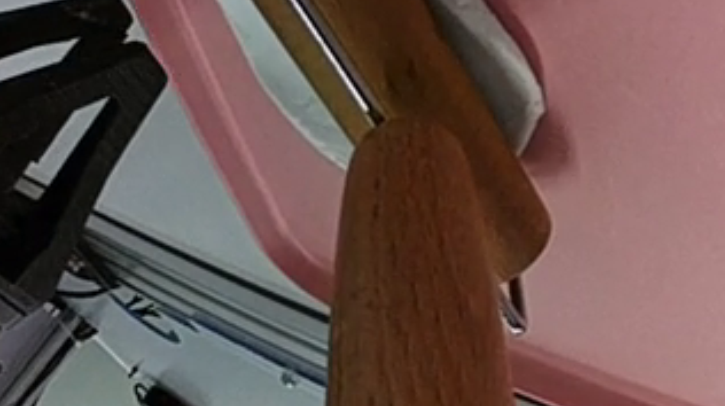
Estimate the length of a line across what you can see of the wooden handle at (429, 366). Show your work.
Real size ≈ 2.5 cm
Opposite edges: (329, 374), (505, 360)
Apparent size = sqrt((505 - 329)^2 + (374 - 360)^2) = 177 px
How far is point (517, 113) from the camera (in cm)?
17.5
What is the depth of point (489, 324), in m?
0.11
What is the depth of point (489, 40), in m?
0.17
